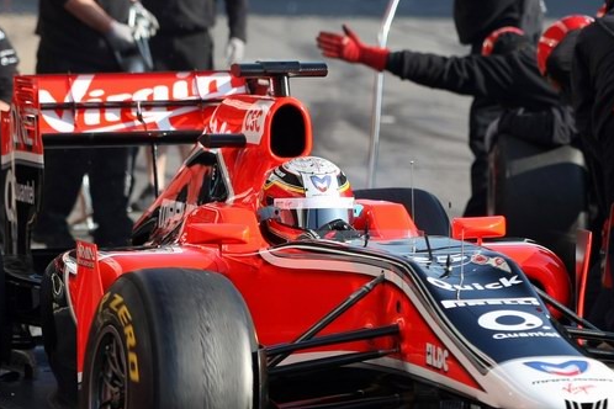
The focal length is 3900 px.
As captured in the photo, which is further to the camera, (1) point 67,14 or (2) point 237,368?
(1) point 67,14

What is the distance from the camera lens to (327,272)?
12.3 metres

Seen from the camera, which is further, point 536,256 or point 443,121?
point 443,121

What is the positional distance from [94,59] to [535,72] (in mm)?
4022

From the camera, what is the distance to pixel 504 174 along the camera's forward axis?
1856cm

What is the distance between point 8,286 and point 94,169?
566 cm

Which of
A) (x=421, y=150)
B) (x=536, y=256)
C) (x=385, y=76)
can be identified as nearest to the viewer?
(x=536, y=256)

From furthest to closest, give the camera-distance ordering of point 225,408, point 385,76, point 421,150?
1. point 385,76
2. point 421,150
3. point 225,408

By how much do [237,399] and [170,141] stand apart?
5.34 meters

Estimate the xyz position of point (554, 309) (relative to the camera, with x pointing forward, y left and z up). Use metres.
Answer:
(12.73, -0.81, -0.34)

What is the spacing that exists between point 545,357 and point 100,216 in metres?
10.3

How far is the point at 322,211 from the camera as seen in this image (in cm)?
1302

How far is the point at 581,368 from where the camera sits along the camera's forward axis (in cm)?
1061

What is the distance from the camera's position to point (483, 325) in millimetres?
10962

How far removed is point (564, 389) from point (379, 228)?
9.74 ft

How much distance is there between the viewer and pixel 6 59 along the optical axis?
20.9 metres

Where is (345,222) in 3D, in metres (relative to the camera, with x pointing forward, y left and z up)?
(13.06, -0.13, -0.06)

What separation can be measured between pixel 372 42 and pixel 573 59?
99.1ft

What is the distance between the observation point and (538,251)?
13.4 meters

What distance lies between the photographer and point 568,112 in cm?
1889

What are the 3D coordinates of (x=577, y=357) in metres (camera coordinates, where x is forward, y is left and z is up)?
(10.73, -0.75, -0.42)

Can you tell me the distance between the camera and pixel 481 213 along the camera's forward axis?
803 inches

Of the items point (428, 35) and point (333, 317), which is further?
point (428, 35)
